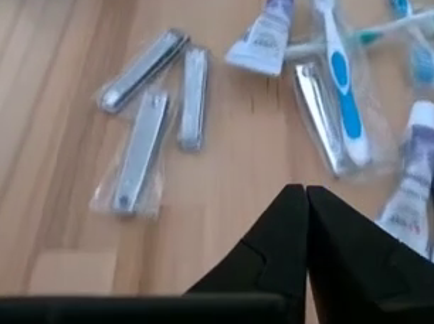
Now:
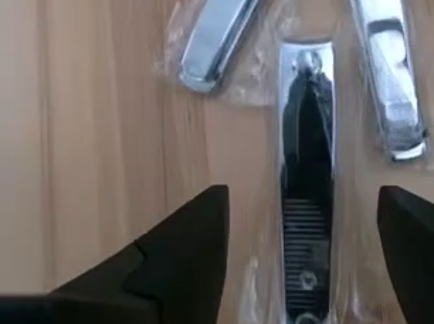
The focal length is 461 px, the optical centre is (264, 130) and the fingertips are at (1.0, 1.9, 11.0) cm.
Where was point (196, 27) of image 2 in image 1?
[115, 83]
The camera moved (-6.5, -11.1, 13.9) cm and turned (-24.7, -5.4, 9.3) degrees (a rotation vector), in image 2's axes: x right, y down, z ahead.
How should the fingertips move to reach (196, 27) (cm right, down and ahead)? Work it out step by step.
Same point in image 1: (115, 83)
Lens distortion: small
Corrected for the turn = (115, 83) rotated by (24.7, 5.4, -9.3) degrees = (122, -110)
Parallax in y = -110 − 27 = -137 px
Pixels from centre = -110 − 130 = -240 px
Depth = (focal length × move down − pixels from centre × move ahead) / parallax = (461 × (-11.1) − (-240) × 13.9) / (-137) = (-5117.1 − (-3336)) / (-137) = -1781.1 / (-137) = 13.0 cm
Right of the camera = (x − centre x) × depth / focal length = (196 − 264) × 13.0 / 461 = -1.9 cm
Down from the camera = (y − centre y) × depth / focal length = (27 − 130) × 13.0 / 461 = -2.9 cm
From the fingertips = (right, down, depth) − fingertips = (-1.9, -2.9, 13.0) − (1.0, 1.9, 11.0) = (-2.9, -4.8, 2.0) cm
Between the fingers? no
